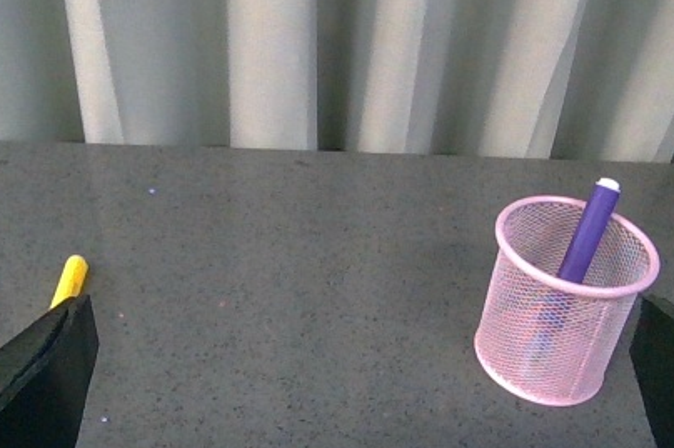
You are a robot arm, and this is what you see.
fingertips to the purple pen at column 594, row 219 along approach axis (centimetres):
25.7
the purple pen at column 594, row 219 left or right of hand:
right
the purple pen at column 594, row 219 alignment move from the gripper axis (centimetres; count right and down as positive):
[17.0, 14.8]
